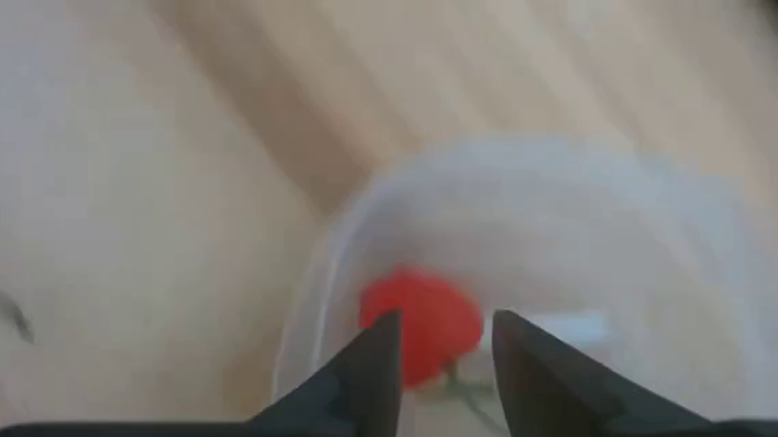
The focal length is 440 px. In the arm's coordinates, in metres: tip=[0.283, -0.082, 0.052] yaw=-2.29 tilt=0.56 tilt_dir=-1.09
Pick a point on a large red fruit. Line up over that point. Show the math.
Large red fruit: at (440, 313)
Spot straight below the gripper: (409, 322)
Offset right in the picture: about 0.012 m
Offset up in the picture: about 0.003 m
Picture right, in the arm's axes = (cos(yaw), sin(yaw)) = (cos(-2.29), sin(-2.29)) = (-0.659, -0.752)
Picture up, in the arm's axes = (-sin(yaw), cos(yaw)) = (0.752, -0.659)
Move = offset right * picture right + offset up * picture up = 0.012 * (-0.659, -0.752) + 0.003 * (0.752, -0.659) = (-0.006, -0.011) m
New position = tip + move = (0.283, -0.082) + (-0.006, -0.011) = (0.277, -0.093) m
Distance to move = sqrt((-0.006)^2 + (-0.011)^2) = 0.013 m
Lined up before the move (within 0.02 m)? 0.013 < 0.02, so yes
